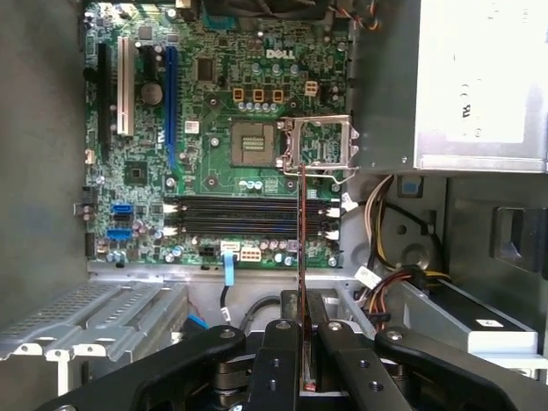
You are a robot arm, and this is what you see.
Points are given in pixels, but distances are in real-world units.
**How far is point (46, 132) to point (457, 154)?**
11.7 in.

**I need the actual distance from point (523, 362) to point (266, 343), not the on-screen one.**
6.8 in.

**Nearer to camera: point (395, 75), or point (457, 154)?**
Point (457, 154).

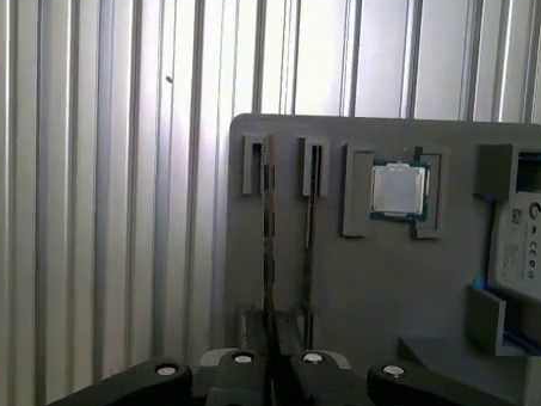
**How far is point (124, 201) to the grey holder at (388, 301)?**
7.3 in.

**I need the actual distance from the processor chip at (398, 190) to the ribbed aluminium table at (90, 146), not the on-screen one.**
7.8 in.

